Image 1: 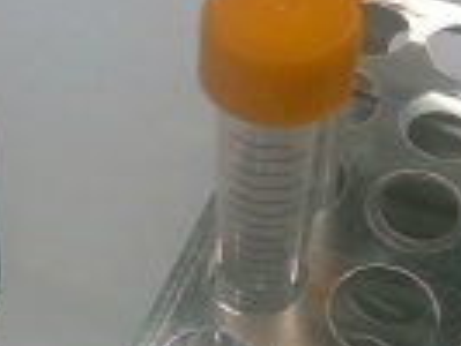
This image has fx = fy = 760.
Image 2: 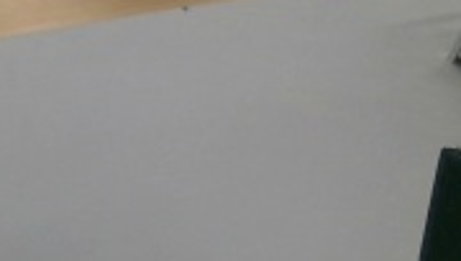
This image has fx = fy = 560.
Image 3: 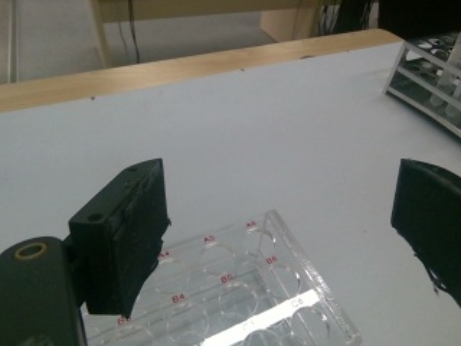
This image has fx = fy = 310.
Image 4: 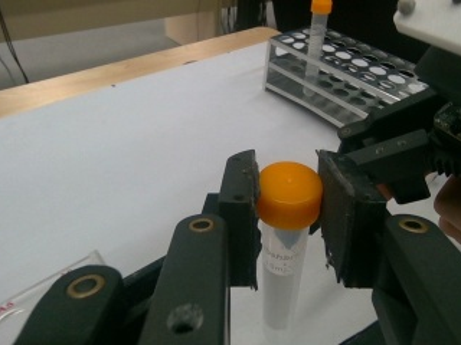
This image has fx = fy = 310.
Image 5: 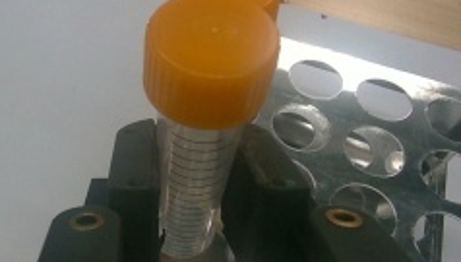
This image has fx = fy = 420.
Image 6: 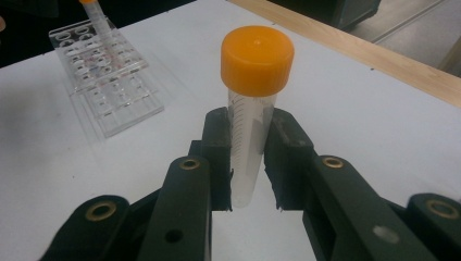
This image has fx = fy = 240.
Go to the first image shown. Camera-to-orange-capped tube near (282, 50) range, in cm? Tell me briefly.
Approximately 9.3 cm.
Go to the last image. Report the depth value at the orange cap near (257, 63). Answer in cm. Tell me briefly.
Depth: 5.5 cm.
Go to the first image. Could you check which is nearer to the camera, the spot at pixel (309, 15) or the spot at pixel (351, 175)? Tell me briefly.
The closer one is the spot at pixel (309, 15).
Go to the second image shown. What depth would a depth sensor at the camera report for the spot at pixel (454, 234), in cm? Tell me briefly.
It's about 10.0 cm away.
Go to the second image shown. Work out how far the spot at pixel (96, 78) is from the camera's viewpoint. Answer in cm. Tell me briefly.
Depth: 36.1 cm.
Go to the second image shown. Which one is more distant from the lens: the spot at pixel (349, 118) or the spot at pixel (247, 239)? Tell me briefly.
The spot at pixel (349, 118), it's more distant.
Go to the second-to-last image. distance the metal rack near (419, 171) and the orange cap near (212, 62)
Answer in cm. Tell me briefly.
Around 9.8 cm, point to point.
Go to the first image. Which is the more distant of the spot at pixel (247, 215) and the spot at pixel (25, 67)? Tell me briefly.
The spot at pixel (25, 67), by depth.
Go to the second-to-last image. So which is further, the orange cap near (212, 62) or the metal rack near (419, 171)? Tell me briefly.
Looks like the metal rack.
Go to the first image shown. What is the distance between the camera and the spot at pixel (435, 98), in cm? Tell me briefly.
Somewhere near 16.4 cm.
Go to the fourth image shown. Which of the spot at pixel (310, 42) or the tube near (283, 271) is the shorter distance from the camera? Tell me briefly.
The tube near (283, 271) is closer.
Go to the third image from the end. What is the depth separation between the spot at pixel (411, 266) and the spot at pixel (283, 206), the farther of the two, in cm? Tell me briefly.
by 3.5 cm
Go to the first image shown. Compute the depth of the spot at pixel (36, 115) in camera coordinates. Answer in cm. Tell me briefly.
Its depth is about 25.7 cm.
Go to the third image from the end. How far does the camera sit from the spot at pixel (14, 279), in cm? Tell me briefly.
Close to 22.6 cm.
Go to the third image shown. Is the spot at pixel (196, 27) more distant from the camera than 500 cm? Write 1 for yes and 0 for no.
0
